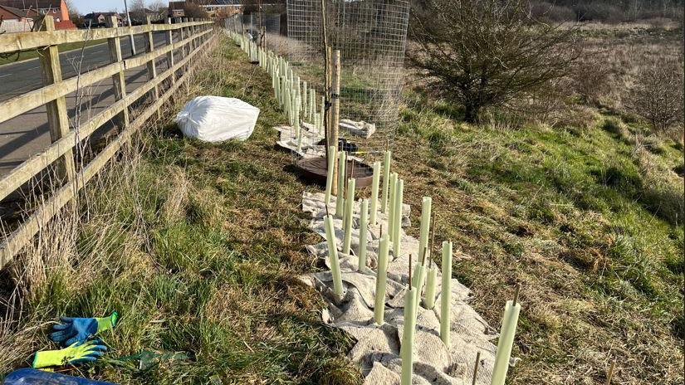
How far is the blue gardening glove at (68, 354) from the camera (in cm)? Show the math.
Edge pixels: (32, 361), (107, 348)
Physical size ~ 32.9 cm
Apparent size = sqrt((107 - 32)**2 + (361 - 348)**2) = 76 px
Focal length ~ 490 px
Distance from the camera = focal length * physical size / apparent size = 490 * 32.9 / 76 = 212.1 cm
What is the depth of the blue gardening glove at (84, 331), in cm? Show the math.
Edge pixels: (50, 332), (115, 325)
Physical size ~ 30.5 cm
Apparent size = sqrt((115 - 50)**2 + (332 - 325)**2) = 65 px
Distance from the camera = focal length * physical size / apparent size = 490 * 30.5 / 65 = 229.9 cm
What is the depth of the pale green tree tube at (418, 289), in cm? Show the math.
Edge pixels: (422, 264), (416, 314)
Physical size ~ 26.3 cm
Apparent size = sqrt((422 - 416)**2 + (314 - 264)**2) = 50 px
Distance from the camera = focal length * physical size / apparent size = 490 * 26.3 / 50 = 257.7 cm
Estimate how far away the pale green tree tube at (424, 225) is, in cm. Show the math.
Edge pixels: (427, 196), (422, 261)
Physical size ~ 40.2 cm
Apparent size = sqrt((427 - 422)**2 + (261 - 196)**2) = 65 px
Distance from the camera = focal length * physical size / apparent size = 490 * 40.2 / 65 = 303.0 cm
